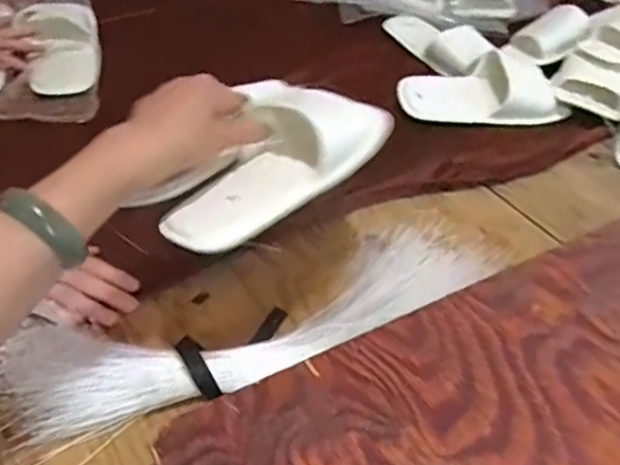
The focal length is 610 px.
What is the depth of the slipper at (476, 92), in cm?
83.6
